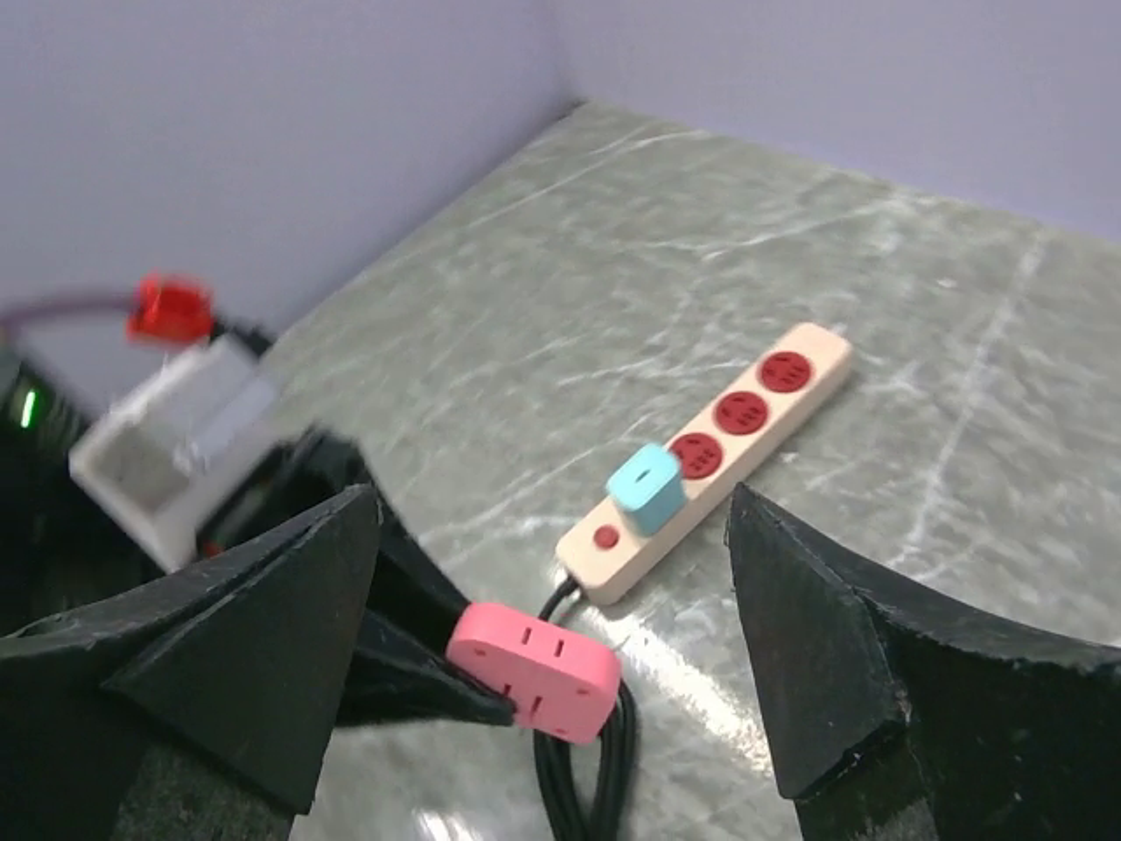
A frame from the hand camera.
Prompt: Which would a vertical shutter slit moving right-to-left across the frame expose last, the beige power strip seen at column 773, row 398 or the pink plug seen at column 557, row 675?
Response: The pink plug

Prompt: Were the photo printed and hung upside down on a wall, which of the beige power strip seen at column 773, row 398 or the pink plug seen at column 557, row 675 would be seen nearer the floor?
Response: The beige power strip

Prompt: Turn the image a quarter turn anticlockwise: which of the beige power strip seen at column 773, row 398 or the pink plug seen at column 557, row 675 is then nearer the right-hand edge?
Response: The pink plug

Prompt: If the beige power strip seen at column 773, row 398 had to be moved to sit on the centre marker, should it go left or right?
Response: Left

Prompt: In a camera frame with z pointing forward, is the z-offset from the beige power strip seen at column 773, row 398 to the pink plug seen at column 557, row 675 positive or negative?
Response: Negative

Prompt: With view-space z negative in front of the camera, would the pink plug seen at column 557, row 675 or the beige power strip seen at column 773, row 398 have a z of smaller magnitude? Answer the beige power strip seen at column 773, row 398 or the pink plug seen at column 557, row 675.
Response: The pink plug

